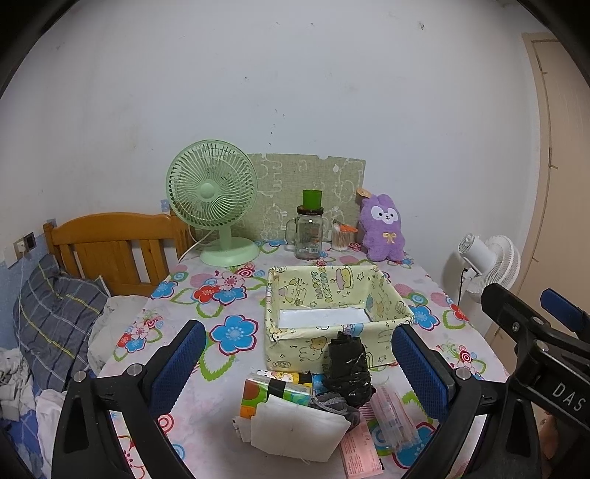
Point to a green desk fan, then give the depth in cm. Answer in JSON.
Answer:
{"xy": [214, 195], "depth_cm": 45.9}

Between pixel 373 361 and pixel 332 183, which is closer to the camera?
pixel 373 361

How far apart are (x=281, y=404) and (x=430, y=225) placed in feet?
2.71

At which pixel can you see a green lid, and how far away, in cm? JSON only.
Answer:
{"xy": [312, 199], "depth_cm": 57.9}

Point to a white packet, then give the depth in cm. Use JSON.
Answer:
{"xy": [299, 427], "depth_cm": 17.4}

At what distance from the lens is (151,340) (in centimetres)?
32.5

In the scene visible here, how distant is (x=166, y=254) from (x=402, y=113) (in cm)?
97.5

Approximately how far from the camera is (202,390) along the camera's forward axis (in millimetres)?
257

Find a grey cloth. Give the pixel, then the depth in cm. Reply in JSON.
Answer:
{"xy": [332, 404], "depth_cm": 21.8}

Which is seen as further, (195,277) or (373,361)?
(195,277)

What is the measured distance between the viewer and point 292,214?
730 mm

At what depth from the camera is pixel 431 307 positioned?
437mm

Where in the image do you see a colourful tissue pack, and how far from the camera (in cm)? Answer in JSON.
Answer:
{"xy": [273, 391], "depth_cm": 21.1}

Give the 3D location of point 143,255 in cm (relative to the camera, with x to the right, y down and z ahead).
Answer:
(-58.4, -0.9, 71.9)

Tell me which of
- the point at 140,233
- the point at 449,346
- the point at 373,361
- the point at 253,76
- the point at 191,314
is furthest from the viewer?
the point at 140,233

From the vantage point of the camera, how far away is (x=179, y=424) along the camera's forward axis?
0.656ft

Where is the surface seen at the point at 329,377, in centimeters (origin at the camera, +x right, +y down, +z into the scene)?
(3.7, 14.0, 23.7)

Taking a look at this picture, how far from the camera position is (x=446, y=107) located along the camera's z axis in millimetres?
564

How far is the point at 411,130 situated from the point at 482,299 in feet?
2.43

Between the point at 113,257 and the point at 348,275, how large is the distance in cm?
90.4

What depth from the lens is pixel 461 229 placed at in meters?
0.78

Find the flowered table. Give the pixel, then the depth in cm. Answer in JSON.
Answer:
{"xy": [207, 387], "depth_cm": 26.4}

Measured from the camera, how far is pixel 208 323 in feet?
1.26
